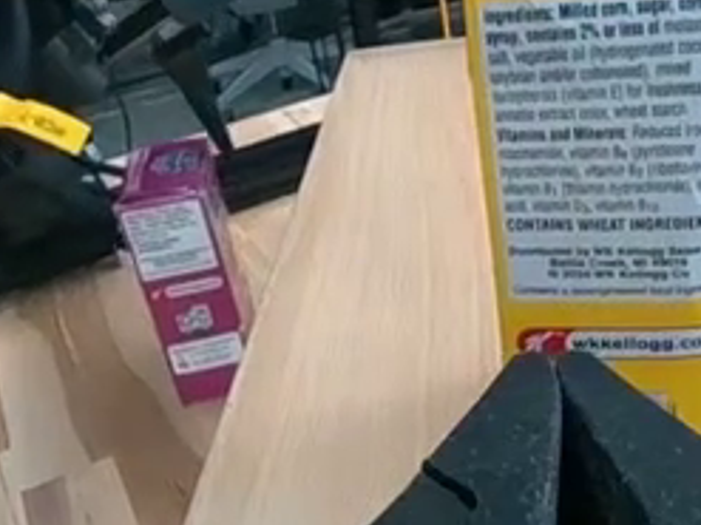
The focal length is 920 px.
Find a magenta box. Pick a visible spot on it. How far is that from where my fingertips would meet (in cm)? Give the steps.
Where the fingertips would meet: at (566, 386), depth ≈ 10.9 cm
Magenta box: at (168, 202), depth ≈ 43.9 cm
Forward = object depth − fingertip depth = 43.9 − 10.9 = 33.0 cm
Right of the fingertips ≈ -15.7 cm
Down from the fingertips ≈ -3.1 cm
Total distance = √(forward² + right² + down²) = √(33.0² + (-15.7)² + (-3.1)²) = 36.7 cm
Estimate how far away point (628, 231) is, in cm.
13.9
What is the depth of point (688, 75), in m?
0.128
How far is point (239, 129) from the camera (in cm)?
81.5
